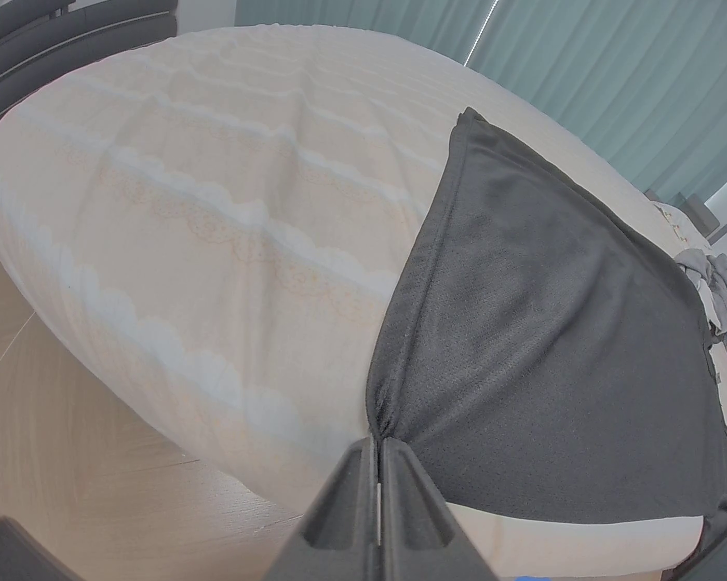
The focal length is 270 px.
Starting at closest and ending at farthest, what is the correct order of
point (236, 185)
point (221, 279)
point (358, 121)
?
point (221, 279) → point (236, 185) → point (358, 121)

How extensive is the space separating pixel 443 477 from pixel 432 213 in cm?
15.7

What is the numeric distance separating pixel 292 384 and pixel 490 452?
95 mm

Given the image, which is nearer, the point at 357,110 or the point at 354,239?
the point at 354,239

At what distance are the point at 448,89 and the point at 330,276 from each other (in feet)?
1.769

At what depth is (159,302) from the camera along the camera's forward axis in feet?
0.335

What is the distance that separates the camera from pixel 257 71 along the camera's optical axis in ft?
0.874

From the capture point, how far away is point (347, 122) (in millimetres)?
227

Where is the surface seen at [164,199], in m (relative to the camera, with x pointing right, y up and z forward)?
(-0.111, 0.051, 0.127)

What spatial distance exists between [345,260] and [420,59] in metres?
0.830

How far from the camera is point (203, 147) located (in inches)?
6.23

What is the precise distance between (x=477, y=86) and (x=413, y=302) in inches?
32.62

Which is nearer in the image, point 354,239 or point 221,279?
point 221,279

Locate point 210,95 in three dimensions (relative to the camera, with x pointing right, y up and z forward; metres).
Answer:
(-0.145, 0.184, 0.204)

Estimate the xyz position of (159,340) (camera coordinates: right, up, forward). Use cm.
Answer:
(-8.6, -2.0, 9.6)

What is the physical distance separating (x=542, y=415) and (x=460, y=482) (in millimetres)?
60

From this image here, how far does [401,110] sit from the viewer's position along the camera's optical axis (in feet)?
0.944

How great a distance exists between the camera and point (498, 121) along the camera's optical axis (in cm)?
41.8

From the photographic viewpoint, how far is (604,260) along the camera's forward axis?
0.687 feet

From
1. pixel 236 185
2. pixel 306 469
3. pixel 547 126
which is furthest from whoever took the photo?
pixel 547 126

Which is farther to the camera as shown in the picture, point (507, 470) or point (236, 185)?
point (236, 185)

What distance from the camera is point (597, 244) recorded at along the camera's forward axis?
22.2 cm

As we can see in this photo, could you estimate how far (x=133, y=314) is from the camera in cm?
9.7
